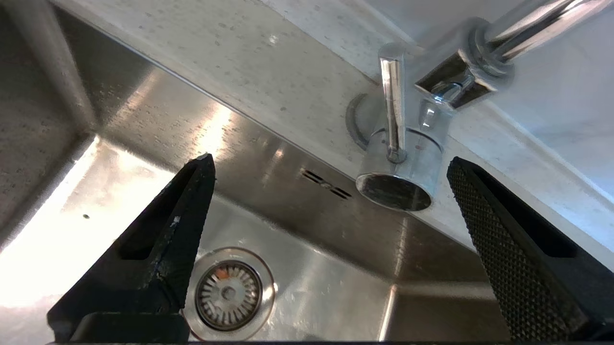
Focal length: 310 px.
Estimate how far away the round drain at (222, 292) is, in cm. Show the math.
Actual size ≈ 8.2 cm
Opposite edges: (199, 283), (257, 308)
Size in pixels = sqrt((257 - 199)^2 + (308 - 283)^2) = 63 px
Distance = focal length * actual size / size in pixels = 310 * 8.2 / 63 = 40.3 cm
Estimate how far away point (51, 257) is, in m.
0.337
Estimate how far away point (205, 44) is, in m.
0.222
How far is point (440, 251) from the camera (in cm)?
32.1
